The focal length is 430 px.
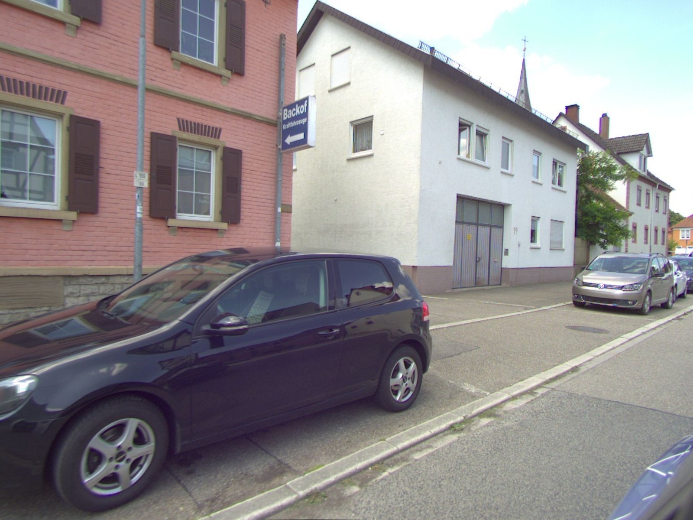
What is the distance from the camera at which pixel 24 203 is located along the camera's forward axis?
21.2 feet

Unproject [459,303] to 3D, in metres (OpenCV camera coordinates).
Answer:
(3.03, 1.13, 11.88)

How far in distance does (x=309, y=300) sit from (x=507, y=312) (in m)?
8.01

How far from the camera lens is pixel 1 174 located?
6220 mm

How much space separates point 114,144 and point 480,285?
14.2 metres

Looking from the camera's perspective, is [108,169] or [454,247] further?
[454,247]

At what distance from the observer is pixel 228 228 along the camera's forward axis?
9.03 metres

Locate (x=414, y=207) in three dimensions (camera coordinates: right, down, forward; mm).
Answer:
(2135, -1623, 13931)

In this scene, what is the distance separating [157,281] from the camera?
3.89 meters

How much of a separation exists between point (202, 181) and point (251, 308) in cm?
518

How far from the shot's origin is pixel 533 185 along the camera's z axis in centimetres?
1993

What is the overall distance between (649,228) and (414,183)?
97.9 ft

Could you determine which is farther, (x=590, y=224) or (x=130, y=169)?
(x=590, y=224)

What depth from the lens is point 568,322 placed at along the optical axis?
9779 mm

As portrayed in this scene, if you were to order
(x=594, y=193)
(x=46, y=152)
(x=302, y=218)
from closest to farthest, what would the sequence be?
(x=46, y=152) → (x=302, y=218) → (x=594, y=193)

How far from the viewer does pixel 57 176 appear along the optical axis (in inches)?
268

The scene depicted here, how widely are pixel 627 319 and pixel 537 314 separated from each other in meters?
2.00

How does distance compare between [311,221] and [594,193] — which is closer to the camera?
[311,221]

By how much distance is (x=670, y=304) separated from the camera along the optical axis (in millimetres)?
13832

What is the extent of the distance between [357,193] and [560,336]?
29.8 feet

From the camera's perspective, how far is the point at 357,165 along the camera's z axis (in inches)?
617

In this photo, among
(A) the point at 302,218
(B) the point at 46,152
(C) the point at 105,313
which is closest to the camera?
(C) the point at 105,313

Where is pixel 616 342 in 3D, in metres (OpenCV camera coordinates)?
(4.76, 1.39, 8.00)
